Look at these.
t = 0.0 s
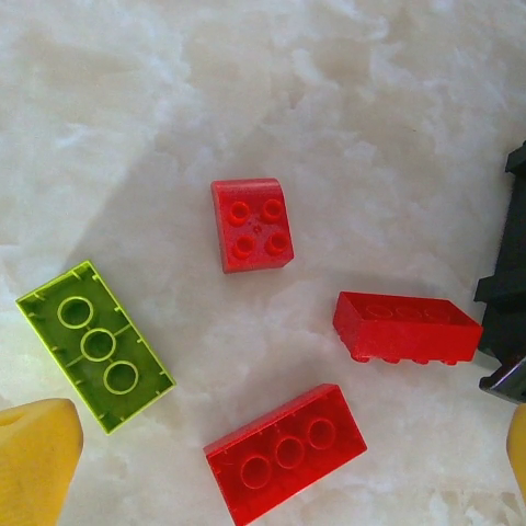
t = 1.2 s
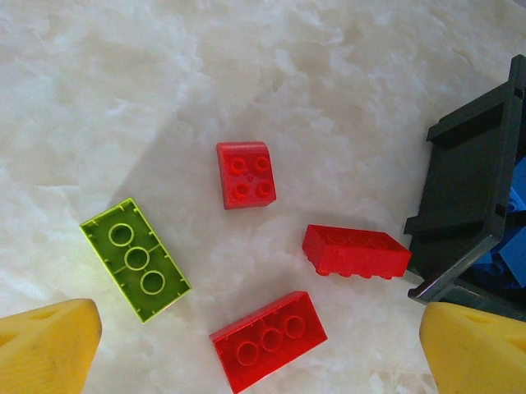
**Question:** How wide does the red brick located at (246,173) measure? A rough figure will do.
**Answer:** 34 millimetres

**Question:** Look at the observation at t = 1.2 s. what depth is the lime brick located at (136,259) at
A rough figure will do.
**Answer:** 184 millimetres

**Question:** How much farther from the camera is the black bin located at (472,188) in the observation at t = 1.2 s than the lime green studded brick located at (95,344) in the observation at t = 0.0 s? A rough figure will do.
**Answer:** 43 millimetres

